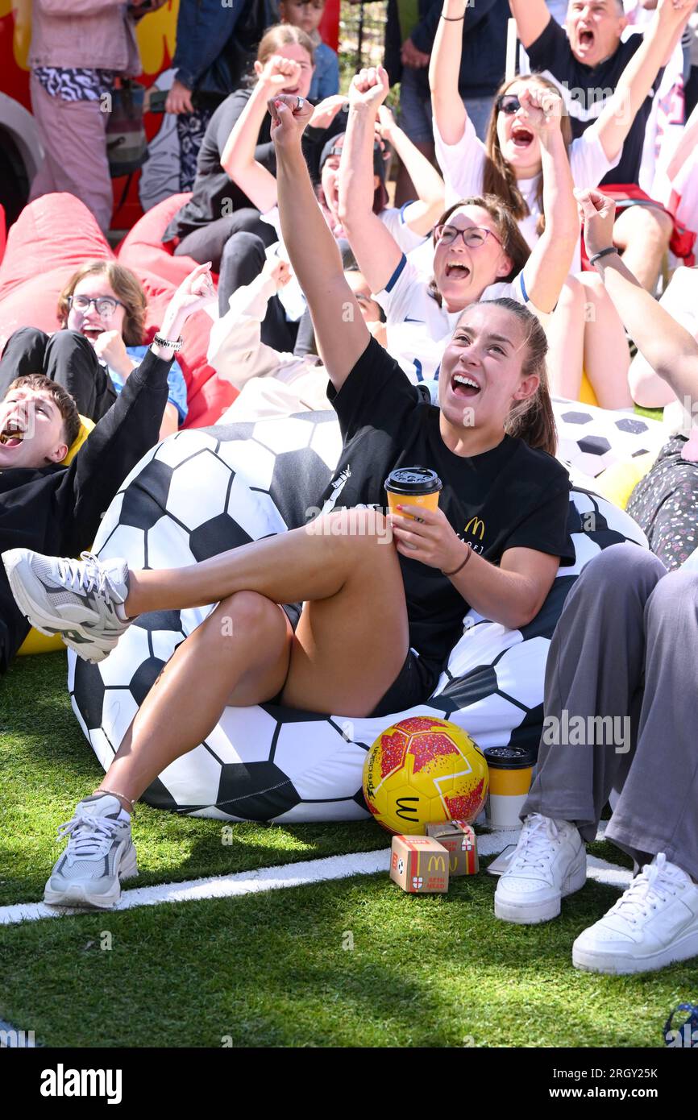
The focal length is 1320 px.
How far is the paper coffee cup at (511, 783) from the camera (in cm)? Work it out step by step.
Endpoints: (508, 746), (508, 830)
Physical size ≈ 18.5 cm
Size in pixels = 830 - 746 = 84 px
Distance = focal length · physical size / size in pixels = 1320 · 18.5 / 84 = 290.7 cm
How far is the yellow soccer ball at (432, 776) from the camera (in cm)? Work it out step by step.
Endpoints: (362, 775), (488, 775)
Physical size ≈ 26.1 cm
Size in pixels = 488 - 362 = 126 px
Distance = focal length · physical size / size in pixels = 1320 · 26.1 / 126 = 273.4 cm
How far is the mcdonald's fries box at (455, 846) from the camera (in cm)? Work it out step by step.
Endpoints: (453, 821), (453, 877)
Physical size ≈ 11.2 cm
Size in pixels = 877 - 821 = 56 px
Distance = focal length · physical size / size in pixels = 1320 · 11.2 / 56 = 264.0 cm
